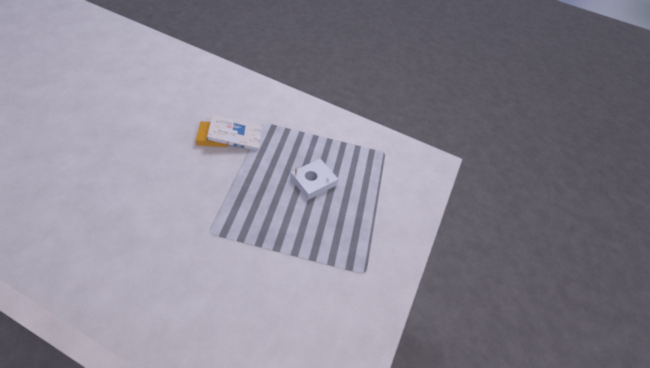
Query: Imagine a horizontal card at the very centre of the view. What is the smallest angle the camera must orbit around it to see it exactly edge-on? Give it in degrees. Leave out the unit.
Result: 51
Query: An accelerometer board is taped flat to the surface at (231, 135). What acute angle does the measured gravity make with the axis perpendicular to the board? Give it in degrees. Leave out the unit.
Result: 13
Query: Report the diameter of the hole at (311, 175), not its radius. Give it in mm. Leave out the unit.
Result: 37
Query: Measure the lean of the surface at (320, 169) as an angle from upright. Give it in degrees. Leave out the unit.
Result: 89
